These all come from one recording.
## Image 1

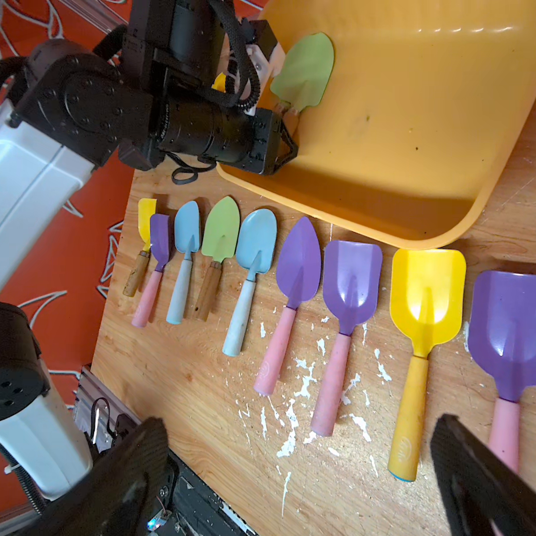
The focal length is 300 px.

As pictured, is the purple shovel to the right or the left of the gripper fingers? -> Right.
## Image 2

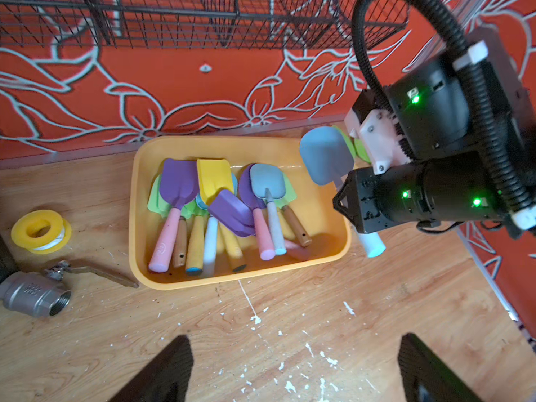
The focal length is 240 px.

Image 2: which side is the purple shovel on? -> Left.
